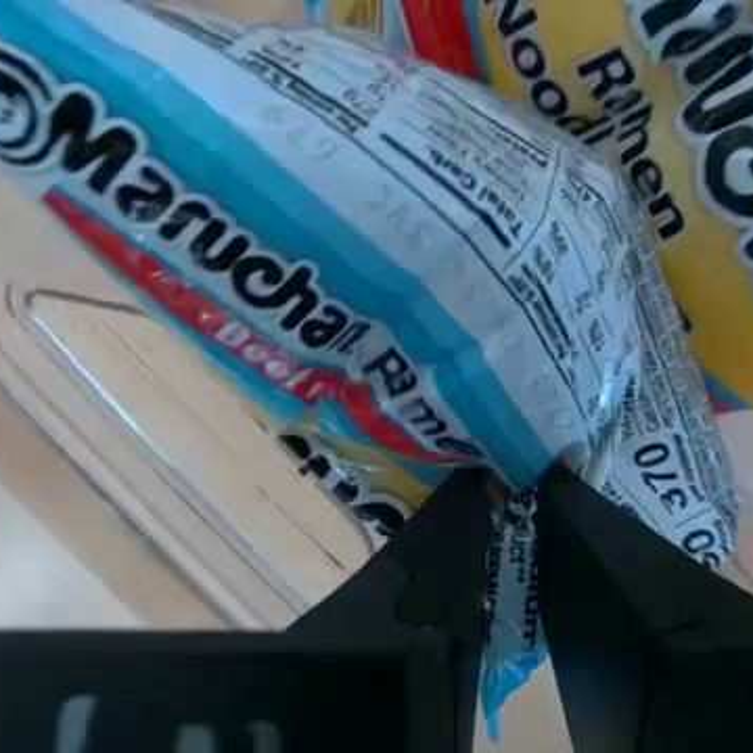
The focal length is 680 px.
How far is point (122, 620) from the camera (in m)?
0.220
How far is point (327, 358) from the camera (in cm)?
8.6
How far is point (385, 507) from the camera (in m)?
0.100
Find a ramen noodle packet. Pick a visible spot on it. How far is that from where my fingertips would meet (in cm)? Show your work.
Where the fingertips would meet: pixel (507, 495), depth ≈ 10.9 cm
Ramen noodle packet: pixel (375, 237), depth ≈ 8.0 cm
Ahead = object depth − fingertip depth = 8.0 − 10.9 = -2.9 cm
Right of the fingertips ≈ -1.8 cm
Down from the fingertips ≈ -3.5 cm
Straight-line distance = √(ahead² + right² + down²) = √((-2.9)² + (-1.8)² + (-3.5)²) = 4.9 cm
